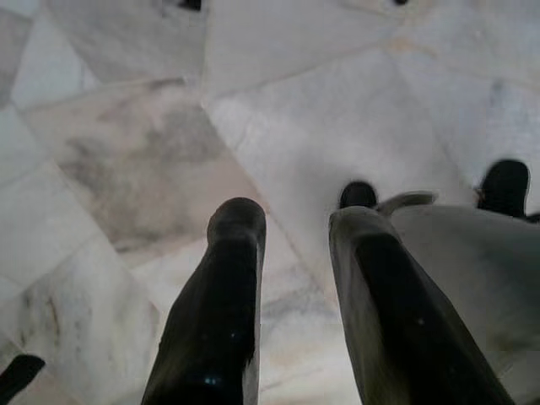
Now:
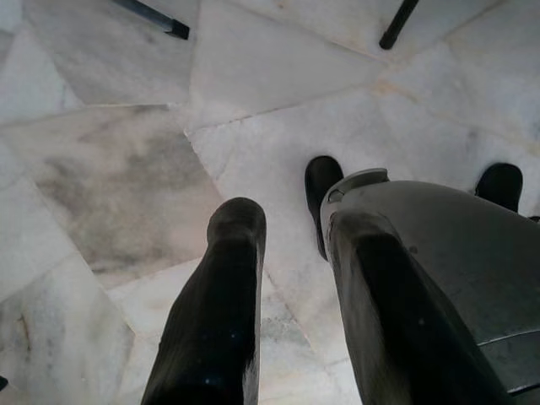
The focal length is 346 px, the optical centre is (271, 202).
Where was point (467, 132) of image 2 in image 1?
[491, 85]
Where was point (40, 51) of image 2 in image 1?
[58, 34]
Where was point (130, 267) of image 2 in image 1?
[152, 244]
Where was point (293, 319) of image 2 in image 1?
[319, 290]
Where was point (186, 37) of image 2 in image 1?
[198, 8]
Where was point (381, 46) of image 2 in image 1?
[396, 2]
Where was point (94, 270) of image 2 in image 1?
[117, 249]
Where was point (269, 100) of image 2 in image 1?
[284, 66]
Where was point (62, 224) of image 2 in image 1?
[84, 204]
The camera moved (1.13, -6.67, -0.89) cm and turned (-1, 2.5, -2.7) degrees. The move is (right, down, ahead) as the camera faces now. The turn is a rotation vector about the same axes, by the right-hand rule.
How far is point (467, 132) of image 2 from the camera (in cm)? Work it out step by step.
Same point in image 1: (491, 85)
Lens distortion: small
With the camera's turn undone = (491, 85) rotated by (1, -2.5, 2.7) degrees = (477, 91)
Shift in y = 91 - 132 = -41 px
Pixels from centre = 91 - 202 = -111 px
Depth = (focal length · move down - pixels from centre · move ahead) / shift = (346 · (-6.67) - (-111) · (-0.89)) / (-41) = (-2307.82 - 98.79) / (-41) = -2406.61 / (-41) = 58.7 cm
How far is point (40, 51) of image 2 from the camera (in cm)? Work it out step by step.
Same point in image 1: (58, 34)
Lens distortion: small
With the camera's turn undone = (58, 34) rotated by (1, -2.5, 2.7) degrees = (43, 11)
Shift in y = 11 - 51 = -40 px
Pixels from centre = 11 - 202 = -191 px
Depth = (focal length · move down - pixels from centre · move ahead) / shift = (346 · (-6.67) - (-191) · (-0.89)) / (-40) = (-2307.82 - 169.99) / (-40) = -2477.81 / (-40) = 61.9 cm
